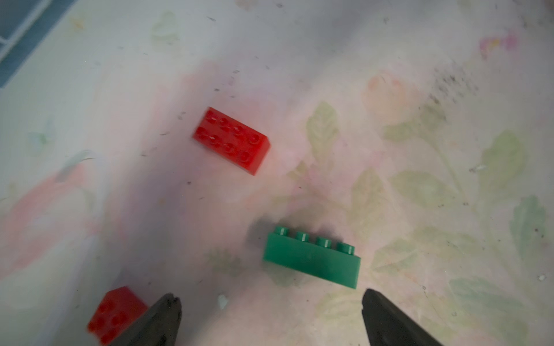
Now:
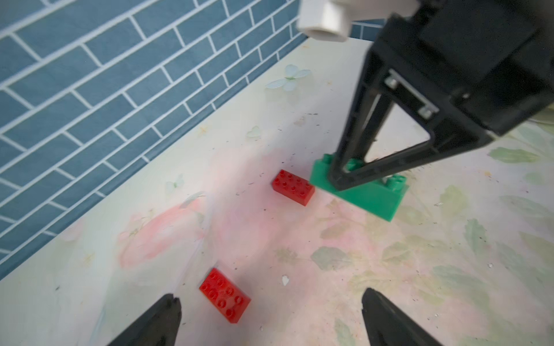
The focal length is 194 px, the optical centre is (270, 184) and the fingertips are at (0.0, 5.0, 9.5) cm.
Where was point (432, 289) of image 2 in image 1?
[442, 315]
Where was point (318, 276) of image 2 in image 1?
[272, 295]
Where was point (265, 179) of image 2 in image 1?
[188, 125]
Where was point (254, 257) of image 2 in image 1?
[176, 265]
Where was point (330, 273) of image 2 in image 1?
[290, 290]
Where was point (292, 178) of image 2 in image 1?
[227, 126]
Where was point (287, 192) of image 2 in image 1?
[221, 152]
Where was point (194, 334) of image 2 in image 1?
out of view
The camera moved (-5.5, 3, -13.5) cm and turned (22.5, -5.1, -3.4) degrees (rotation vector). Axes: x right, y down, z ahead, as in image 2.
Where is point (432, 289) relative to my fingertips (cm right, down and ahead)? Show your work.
Same point in image 1: (442, 315)
Lens distortion: small
Without the rotation = (442, 315) rotated by (-22.5, 5.1, 3.4) degrees = (575, 535)
Disparity in y = 535 - 289 = 246 px
Pixels from centre = 535 - 184 = 351 px
Depth = (focal length * move down - pixels from centre * move ahead) / disparity = (194 * 3 - 351 * (-13.5)) / 246 = (582 - (-4738.5)) / 246 = 5320.5 / 246 = 21.6 cm
Right of the camera ~ 18.0 cm
Down from the camera ~ 10.8 cm
From the fingertips = (right, down, depth) - fingertips = (18.0, 10.8, 21.6) - (0.0, 5.0, 9.5) = (18.0, 5.8, 12.1) cm
Is that point where the fingertips would close? no
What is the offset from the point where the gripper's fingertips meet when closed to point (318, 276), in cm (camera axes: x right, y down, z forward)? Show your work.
Same point in image 1: (272, 295)
Lens distortion: small
Without the rotation = (272, 295) rotated by (-22.5, 5.1, 3.4) degrees = (282, 436)
Disparity in y = 436 - 276 = 160 px
Pixels from centre = 436 - 184 = 252 px
Depth = (focal length * move down - pixels from centre * move ahead) / disparity = (194 * 3 - 252 * (-13.5)) / 160 = (582 - (-3402)) / 160 = 3984 / 160 = 24.9 cm
Right of the camera ~ 6.1 cm
Down from the camera ~ 10.9 cm
From the fingertips = (right, down, depth) - fingertips = (6.1, 10.9, 24.9) - (0.0, 5.0, 9.5) = (6.1, 5.9, 15.4) cm
Is that point where the fingertips would close? no
